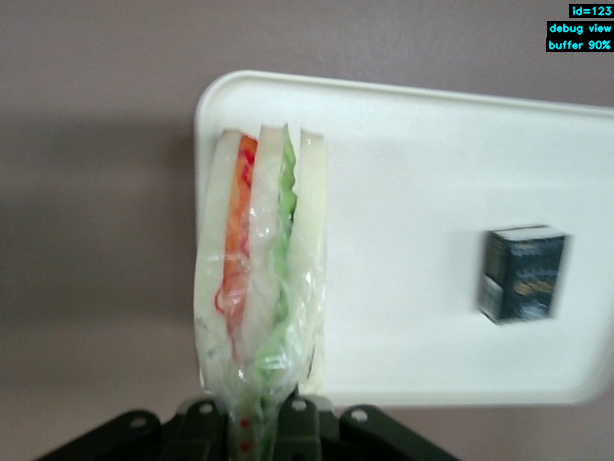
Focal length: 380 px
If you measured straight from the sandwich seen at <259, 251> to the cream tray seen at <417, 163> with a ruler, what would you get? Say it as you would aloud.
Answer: One hundred eighty millimetres
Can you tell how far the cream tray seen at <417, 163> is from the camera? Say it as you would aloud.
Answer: Two hundred seventy-four millimetres
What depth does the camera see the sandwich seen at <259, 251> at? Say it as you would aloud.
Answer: One hundred thirty-three millimetres
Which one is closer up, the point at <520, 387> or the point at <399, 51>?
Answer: The point at <399, 51>
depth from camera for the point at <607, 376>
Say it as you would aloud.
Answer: Three hundred fifty-seven millimetres
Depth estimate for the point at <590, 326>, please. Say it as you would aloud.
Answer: Three hundred thirty-seven millimetres
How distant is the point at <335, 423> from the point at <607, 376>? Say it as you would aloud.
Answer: Three hundred eighty-two millimetres
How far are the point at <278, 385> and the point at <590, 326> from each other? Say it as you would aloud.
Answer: Three hundred forty-six millimetres
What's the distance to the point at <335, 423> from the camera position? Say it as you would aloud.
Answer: One hundred eleven millimetres
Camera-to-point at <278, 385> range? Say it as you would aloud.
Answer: One hundred nineteen millimetres
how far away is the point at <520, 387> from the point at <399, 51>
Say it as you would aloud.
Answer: Three hundred sixteen millimetres
